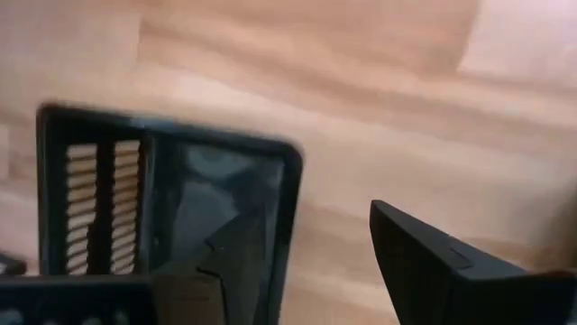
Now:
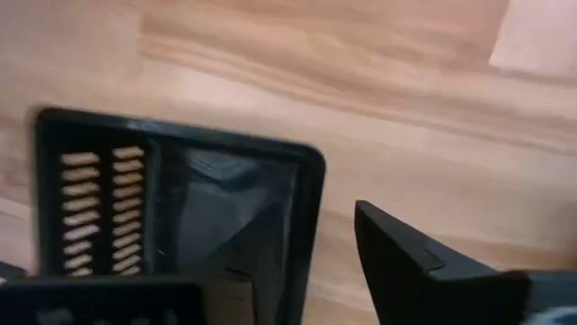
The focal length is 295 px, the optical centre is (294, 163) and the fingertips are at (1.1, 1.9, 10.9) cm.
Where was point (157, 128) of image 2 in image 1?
[152, 123]
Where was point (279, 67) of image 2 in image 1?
[267, 69]
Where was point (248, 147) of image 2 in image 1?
[236, 144]
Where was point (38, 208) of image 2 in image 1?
[38, 199]
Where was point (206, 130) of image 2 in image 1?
[195, 125]
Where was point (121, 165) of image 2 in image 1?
[119, 159]
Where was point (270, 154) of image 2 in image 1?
[256, 151]
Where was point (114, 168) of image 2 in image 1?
[113, 161]
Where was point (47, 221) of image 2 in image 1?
[47, 212]
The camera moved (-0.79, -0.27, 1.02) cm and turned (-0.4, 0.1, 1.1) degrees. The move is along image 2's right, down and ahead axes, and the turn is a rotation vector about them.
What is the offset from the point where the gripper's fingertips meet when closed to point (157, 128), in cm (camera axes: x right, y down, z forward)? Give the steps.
Match in image 1: (152, 123)
Lens distortion: small
Corrected for the turn = (152, 123) rotated by (0.4, -0.1, -1.1) degrees = (150, 124)
Parallax in x = 150 - 157 = -7 px, too small to triangulate
Estimated depth ≈ 10.4 cm
Right of the camera = (x - centre x) * depth / focal length = (157 - 294) * 10.4 / 295 = -4.8 cm
Down from the camera = (y - centre y) * depth / focal length = (128 - 163) * 10.4 / 295 = -1.2 cm
From the fingertips = (right, down, depth) - fingertips = (-4.8, -1.2, 10.4) - (1.1, 1.9, 10.9) = (-5.9, -3.1, -0.5) cm
Between the fingers? no
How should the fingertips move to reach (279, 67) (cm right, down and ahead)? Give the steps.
Match in image 1: (267, 69)
Lens distortion: small
Corrected for the turn = (267, 69) rotated by (0.4, -0.1, -1.1) degrees = (265, 67)
Parallax in x = 265 - 279 = -14 px
Pixels from centre = 265 - 294 = -29 px
Depth = (focal length * move right - pixels from centre * move ahead) / parallax = (295 * (-0.79) - (-29) * 1.02) / (-14) = (-233.05 - (-29.58)) / (-14) = -203.47 / (-14) = 14.5 cm
Right of the camera = (x - centre x) * depth / focal length = (279 - 294) * 14.5 / 295 = -0.7 cm
Down from the camera = (y - centre y) * depth / focal length = (67 - 163) * 14.5 / 295 = -4.7 cm
From the fingertips = (right, down, depth) - fingertips = (-0.7, -4.7, 14.5) - (1.1, 1.9, 10.9) = (-1.8, -6.6, 3.6) cm
Between the fingers? no
